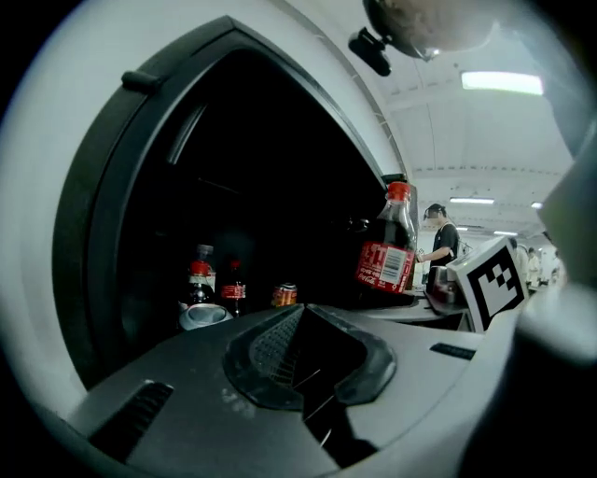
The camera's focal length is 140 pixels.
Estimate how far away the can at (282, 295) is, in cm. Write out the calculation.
True span ≈ 6.0 cm
Edge pixels: (272, 295), (297, 295)
Apparent span = 297 − 272 = 25 px
Distance = focal length × true span ÷ apparent span = 140 × 6.0 ÷ 25 = 33.6 cm
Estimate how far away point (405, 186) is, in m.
0.14
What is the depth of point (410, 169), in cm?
215.0
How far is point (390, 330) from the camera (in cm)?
6.1
